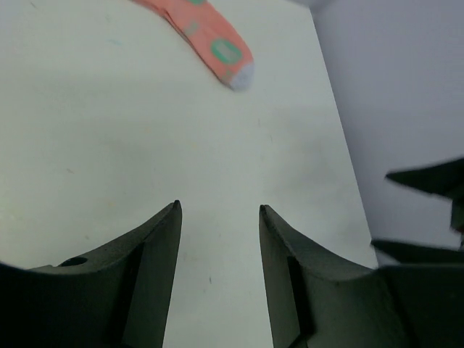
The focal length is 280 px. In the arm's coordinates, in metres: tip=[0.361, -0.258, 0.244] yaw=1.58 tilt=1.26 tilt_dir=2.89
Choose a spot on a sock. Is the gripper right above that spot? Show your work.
Sock: pixel (196, 19)
Spot straight below the gripper: (100, 234)
Offset right in the image ≈ 0.089 m
Offset up in the image ≈ 0.338 m
Image right, in the arm's axes = (cos(yaw), sin(yaw)) = (cos(1.58), sin(1.58)) = (-0.009, 1.000)
Image up, in the arm's axes = (-sin(yaw), cos(yaw)) = (-1.000, -0.009)
Move = offset right × image right + offset up × image up = 0.089 × (-0.009, 1.000) + 0.338 × (-1.000, -0.009) = (-0.339, 0.086) m
Goal = tip + move = (0.361, -0.258) + (-0.339, 0.086) = (0.022, -0.172) m
Distance to move = √((-0.339)² + 0.086²) = 0.350 m
Lined up (within 0.02 m)? 0.350 ≥ 0.02, so no
